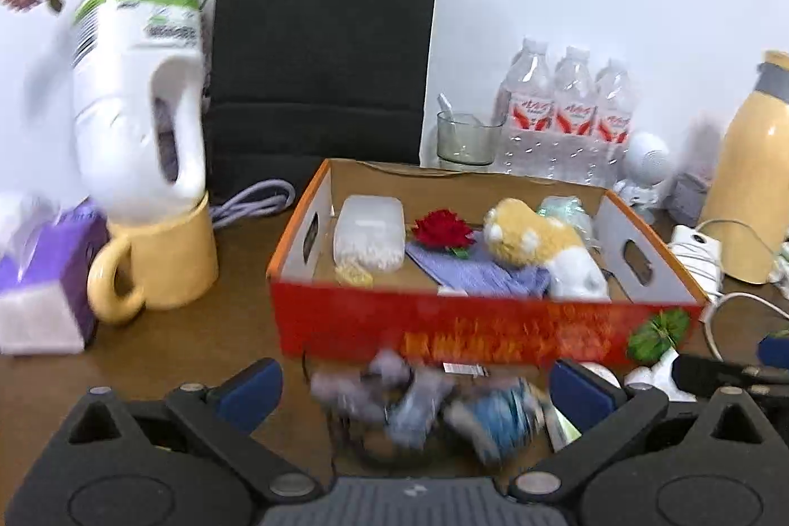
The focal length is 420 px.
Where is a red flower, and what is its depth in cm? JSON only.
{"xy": [439, 230], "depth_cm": 40.2}
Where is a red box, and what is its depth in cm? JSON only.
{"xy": [327, 319], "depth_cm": 26.1}
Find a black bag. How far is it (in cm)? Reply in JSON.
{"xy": [320, 35], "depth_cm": 39.6}
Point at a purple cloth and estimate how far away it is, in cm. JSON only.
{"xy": [479, 276], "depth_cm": 36.7}
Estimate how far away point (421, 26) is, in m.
0.389
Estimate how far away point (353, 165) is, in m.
0.437
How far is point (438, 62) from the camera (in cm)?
51.6
